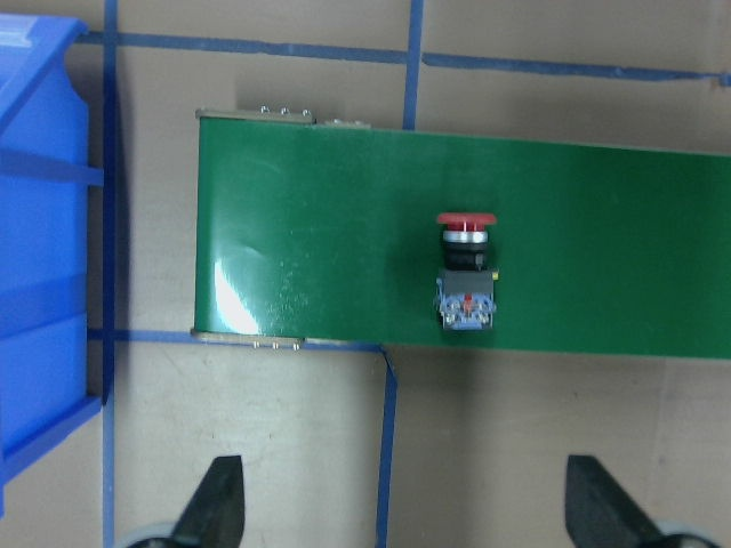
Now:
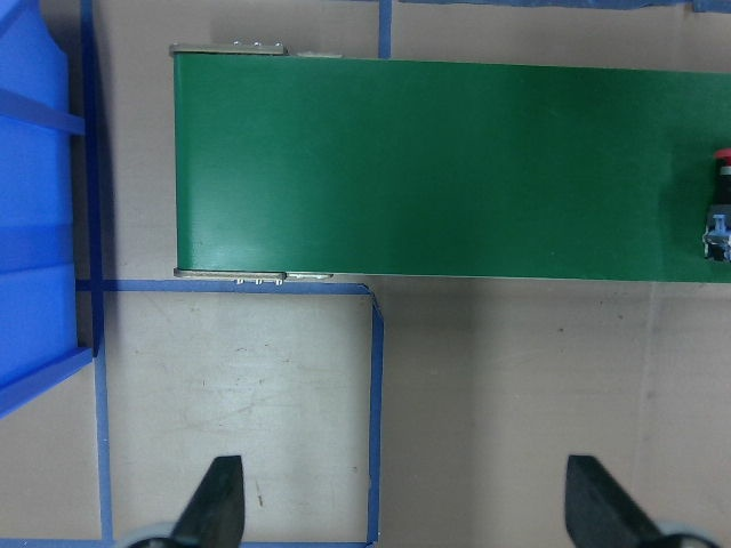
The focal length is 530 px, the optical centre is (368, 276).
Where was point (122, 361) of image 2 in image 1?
[132, 411]
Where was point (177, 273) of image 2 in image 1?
[194, 334]
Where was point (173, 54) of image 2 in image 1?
[199, 117]
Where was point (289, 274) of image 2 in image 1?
[307, 339]
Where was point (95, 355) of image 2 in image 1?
[104, 404]
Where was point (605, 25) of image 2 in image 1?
[632, 94]
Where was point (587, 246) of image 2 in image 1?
[608, 322]
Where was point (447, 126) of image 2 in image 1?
[472, 199]
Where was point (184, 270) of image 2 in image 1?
[201, 331]
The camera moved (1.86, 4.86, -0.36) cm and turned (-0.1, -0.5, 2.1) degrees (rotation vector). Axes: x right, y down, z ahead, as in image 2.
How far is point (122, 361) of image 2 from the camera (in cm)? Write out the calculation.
Match in image 1: (132, 411)
Lens distortion: small
Corrected for the turn = (132, 411) rotated by (0.1, 0.5, -2.1) degrees = (143, 418)
Parallax in y = 418 − 361 = 57 px
Pixels from centre = 418 − 276 = 142 px
Depth = (focal length × move down − pixels from centre × move ahead) ÷ parallax = (530 × 4.86 − 142 × (-0.36)) ÷ 57 = (2575.8 − (-51.12)) ÷ 57 = 2626.92 ÷ 57 = 46.1 cm
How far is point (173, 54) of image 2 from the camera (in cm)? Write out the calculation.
Match in image 1: (199, 117)
Lens distortion: small
Corrected for the turn = (199, 117) rotated by (0.1, 0.5, -2.1) degrees = (198, 123)
Parallax in y = 123 − 54 = 69 px
Pixels from centre = 123 − 276 = -153 px
Depth = (focal length × move down − pixels from centre × move ahead) ÷ parallax = (530 × 4.86 − (-153) × (-0.36)) ÷ 69 = (2575.8 − 55.08) ÷ 69 = 2520.72 ÷ 69 = 36.5 cm
